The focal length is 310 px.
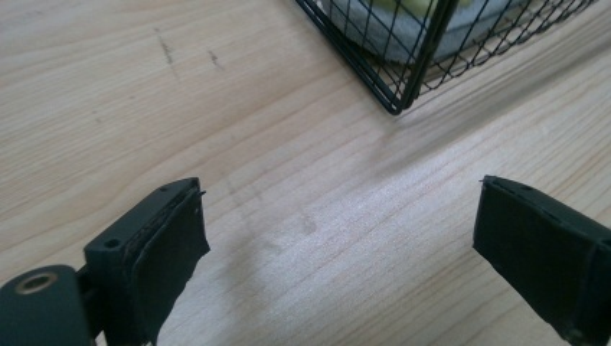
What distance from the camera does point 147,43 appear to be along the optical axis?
17.1cm

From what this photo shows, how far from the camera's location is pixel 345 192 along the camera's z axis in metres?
0.132

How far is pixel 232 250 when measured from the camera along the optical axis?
0.124m

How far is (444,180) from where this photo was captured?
0.133 m

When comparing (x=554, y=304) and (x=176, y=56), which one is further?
(x=176, y=56)

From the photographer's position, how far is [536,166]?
134 mm

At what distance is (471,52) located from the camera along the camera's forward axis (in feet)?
0.512

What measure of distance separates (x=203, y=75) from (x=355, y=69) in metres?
0.077

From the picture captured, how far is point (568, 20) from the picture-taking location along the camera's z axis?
0.540 feet

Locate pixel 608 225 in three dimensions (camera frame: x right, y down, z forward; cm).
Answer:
(11.9, 2.1, 12.1)

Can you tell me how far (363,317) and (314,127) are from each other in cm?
8.2

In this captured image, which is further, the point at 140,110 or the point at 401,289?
the point at 140,110

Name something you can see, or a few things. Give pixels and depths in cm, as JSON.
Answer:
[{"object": "pale dish", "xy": [402, 25], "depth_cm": 13.0}]

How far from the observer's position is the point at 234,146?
142 millimetres

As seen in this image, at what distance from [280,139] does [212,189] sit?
0.123 ft

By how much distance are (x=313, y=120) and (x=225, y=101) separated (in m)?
0.045

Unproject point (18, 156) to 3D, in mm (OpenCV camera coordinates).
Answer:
(-133, -7, 144)

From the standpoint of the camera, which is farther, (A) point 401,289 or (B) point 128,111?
(B) point 128,111
